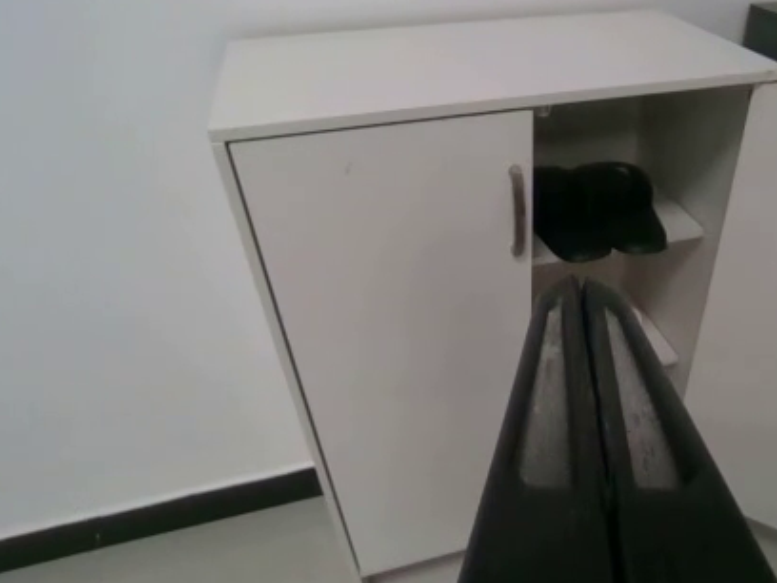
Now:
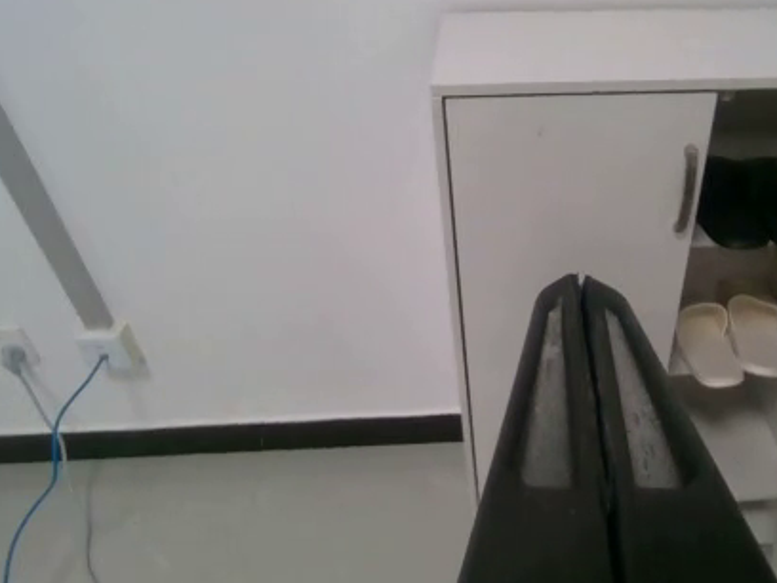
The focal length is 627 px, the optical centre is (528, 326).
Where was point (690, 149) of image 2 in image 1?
[514, 170]
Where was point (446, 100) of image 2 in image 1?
[230, 145]
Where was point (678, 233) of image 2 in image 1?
[517, 256]
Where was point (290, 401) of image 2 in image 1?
[126, 486]
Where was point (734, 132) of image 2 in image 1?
[561, 140]
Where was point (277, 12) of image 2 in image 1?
[19, 50]
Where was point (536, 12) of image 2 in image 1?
[335, 33]
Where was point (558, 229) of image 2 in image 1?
[387, 269]
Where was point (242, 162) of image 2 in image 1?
[9, 229]
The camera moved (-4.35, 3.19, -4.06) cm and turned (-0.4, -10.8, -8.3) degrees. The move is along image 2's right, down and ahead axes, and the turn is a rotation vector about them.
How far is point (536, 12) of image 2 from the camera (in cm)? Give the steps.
Same point in image 1: (335, 33)
Lens distortion: small
Corrected for the turn = (335, 33) rotated by (0.4, 10.8, 8.3) degrees = (500, 22)
Disparity in x = 500 − 536 = -36 px
Pixels from centre = 500 − 528 = -28 px
Depth = (focal length × move right − pixels from centre × move ahead) / disparity = (627 × (-4.35) − (-28) × (-4.06)) / (-36) = (-2727.45 − 113.68) / (-36) = -2841.13 / (-36) = 78.9 cm
